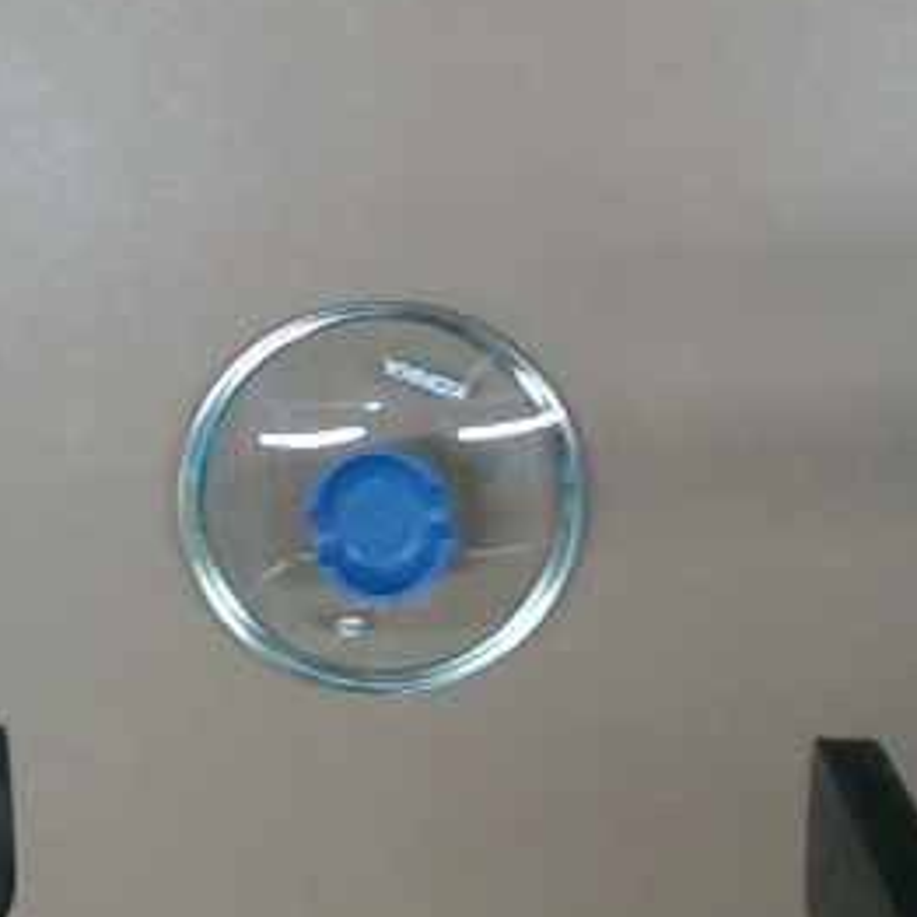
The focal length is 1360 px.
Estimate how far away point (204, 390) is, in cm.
58.5
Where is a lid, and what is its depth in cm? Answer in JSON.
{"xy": [379, 498], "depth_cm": 53.9}
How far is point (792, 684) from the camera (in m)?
0.609
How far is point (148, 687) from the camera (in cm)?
59.3
